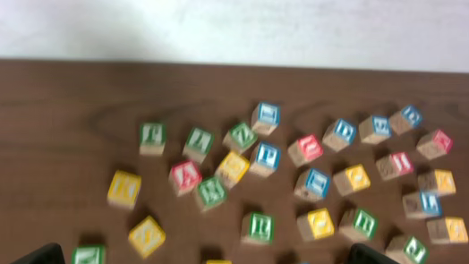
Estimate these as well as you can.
Query: If the yellow cube at [148, 234] stays put and the blue-bordered cube at [267, 112] is nudged sideways toward it, is the blue-bordered cube at [267, 112] nudged right or left?
Result: left
Query: If the robot finishes with the yellow block at [319, 217] and moves on to the yellow cube at [148, 234], is its sideways motion in the image to the right or left?
Result: left
